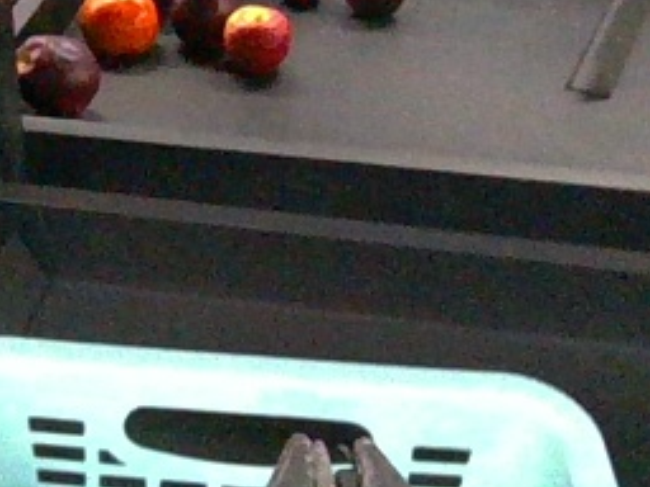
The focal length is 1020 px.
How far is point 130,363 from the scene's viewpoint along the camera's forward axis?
42.7cm

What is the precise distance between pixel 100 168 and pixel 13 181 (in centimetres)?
7.9

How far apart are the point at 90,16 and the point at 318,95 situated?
10.44 inches

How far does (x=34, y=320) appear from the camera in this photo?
2.416 feet

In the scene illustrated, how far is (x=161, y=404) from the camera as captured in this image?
432mm

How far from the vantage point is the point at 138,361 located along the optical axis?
0.43 m

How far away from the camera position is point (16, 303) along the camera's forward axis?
727 mm

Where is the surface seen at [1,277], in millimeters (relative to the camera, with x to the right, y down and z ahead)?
(-241, 25, 737)

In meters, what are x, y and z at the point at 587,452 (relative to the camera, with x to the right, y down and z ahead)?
(0.103, 0.083, 0.411)

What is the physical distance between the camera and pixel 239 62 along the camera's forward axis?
1099mm

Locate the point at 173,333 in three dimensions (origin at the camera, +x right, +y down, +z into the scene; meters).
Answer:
(-0.112, 0.066, 0.741)

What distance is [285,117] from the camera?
3.445 feet

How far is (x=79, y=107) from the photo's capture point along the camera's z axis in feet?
3.22

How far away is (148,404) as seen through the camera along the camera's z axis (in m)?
0.43

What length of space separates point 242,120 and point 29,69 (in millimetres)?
220
